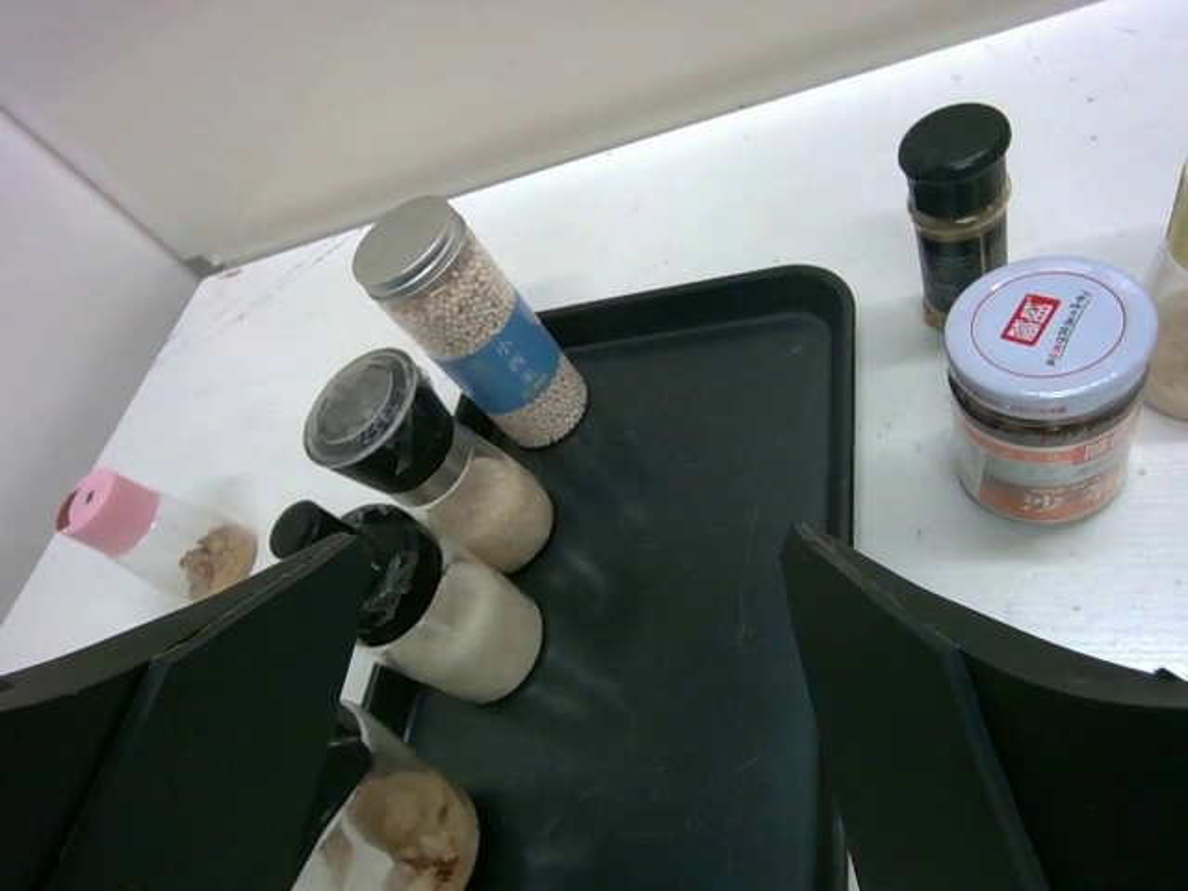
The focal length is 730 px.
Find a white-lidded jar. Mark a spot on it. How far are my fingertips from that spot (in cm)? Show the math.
Where the fingertips would meet: at (572, 546), depth: about 14.9 cm
White-lidded jar: at (1049, 338), depth: about 23.7 cm
Forward = object depth - fingertip depth = 23.7 - 14.9 = 8.8 cm
Right of the fingertips: about 15.4 cm
Down from the fingertips: about -5.6 cm
Distance = sqrt(forward^2 + right^2 + down^2) = sqrt(8.8^2 + 15.4^2 + (-5.6)^2) = 18.6 cm
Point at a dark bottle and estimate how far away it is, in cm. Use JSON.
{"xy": [955, 149], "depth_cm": 28.6}
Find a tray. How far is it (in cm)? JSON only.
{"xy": [650, 761], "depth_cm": 31.8}
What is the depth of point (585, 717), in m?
0.342
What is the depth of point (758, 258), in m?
0.448
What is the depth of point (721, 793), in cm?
29.8
